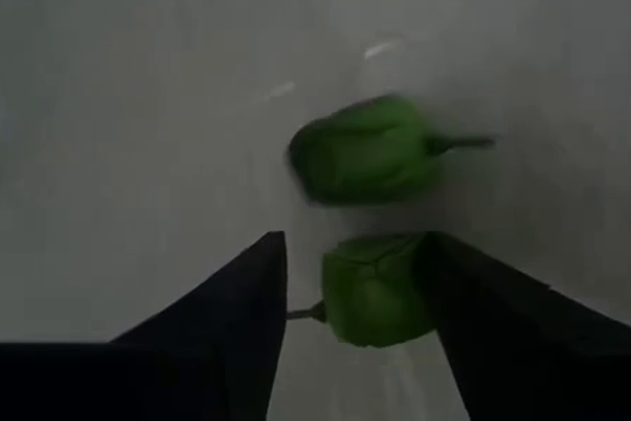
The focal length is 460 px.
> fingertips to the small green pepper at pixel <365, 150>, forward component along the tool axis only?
10 mm.
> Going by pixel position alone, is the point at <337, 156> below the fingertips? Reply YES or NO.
NO.
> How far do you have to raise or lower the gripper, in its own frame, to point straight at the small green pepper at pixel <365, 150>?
Up 22 mm.
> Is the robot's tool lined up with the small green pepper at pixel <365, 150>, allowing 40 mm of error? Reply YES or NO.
YES.
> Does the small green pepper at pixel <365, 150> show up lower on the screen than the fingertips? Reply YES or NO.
NO.
